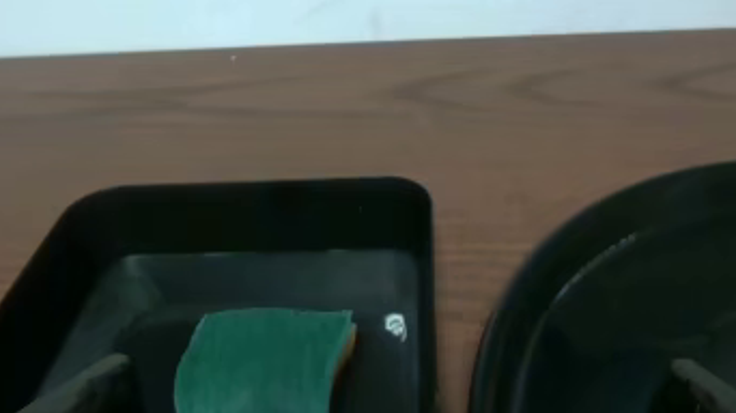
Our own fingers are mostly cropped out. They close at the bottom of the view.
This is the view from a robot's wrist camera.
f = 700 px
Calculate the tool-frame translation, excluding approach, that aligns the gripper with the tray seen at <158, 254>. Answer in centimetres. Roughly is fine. 13 cm left, 15 cm down.
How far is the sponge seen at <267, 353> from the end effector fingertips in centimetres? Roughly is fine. 20 cm.
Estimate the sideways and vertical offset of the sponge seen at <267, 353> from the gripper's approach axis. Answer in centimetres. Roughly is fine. 5 cm left, 12 cm down.
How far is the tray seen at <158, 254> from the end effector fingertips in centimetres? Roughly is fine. 32 cm.
